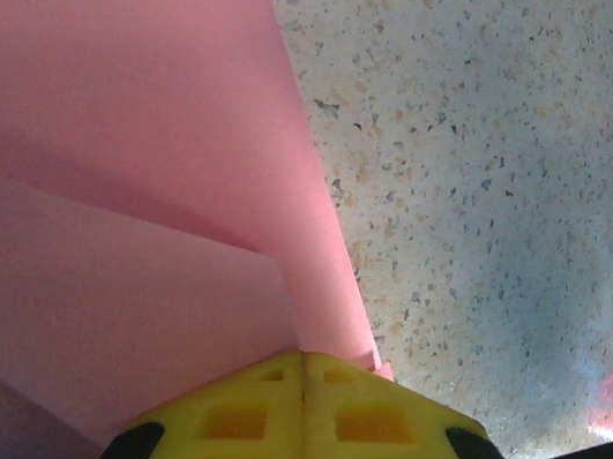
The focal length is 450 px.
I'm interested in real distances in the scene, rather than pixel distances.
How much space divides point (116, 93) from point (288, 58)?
0.113ft

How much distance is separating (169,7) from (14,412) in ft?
0.222

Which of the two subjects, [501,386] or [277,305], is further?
[501,386]

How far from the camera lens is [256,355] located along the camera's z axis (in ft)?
0.284

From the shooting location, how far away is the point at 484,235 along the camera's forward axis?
131 mm

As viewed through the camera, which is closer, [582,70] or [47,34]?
[47,34]

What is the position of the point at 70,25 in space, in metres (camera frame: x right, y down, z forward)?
(-0.036, -0.031, 0.065)

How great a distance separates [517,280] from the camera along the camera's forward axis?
0.143 meters

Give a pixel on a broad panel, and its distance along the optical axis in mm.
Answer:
[101, 76], 69 mm

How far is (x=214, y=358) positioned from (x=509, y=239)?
0.326 feet

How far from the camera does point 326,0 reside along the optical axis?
0.092 metres

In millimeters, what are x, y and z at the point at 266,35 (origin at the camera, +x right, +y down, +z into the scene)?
(-8, -37, 85)

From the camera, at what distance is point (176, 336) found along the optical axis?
77mm

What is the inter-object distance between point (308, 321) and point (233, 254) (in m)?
0.024

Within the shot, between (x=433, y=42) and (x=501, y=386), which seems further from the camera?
(x=501, y=386)

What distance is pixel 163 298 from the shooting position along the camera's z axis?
7.5 centimetres

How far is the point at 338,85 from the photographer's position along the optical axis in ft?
0.316

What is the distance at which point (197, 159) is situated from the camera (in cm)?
7.9
